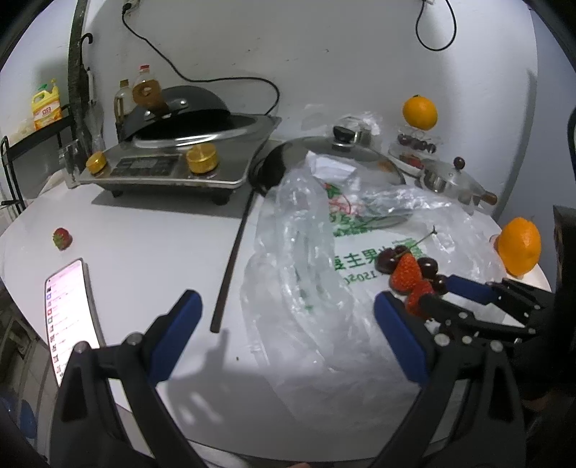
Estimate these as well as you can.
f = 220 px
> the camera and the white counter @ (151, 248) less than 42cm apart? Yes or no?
yes
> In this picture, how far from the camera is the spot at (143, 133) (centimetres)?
33.9cm
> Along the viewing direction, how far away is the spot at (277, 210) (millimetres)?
205mm
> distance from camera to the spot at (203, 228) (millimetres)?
273mm
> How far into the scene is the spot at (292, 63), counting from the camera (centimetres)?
49.7cm
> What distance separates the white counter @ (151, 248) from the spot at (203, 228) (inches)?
2.9in
